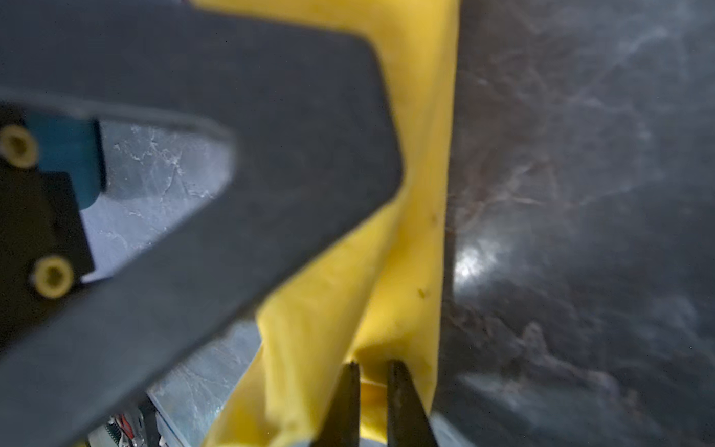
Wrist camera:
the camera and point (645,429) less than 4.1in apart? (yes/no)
yes
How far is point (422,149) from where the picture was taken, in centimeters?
Its depth is about 7.3cm.
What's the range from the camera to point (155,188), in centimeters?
It's 19.7cm away.
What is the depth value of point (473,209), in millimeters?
Its depth is about 75mm.
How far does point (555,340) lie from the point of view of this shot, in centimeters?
Roughly 7.2cm from the viewpoint.
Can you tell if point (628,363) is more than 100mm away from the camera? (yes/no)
no
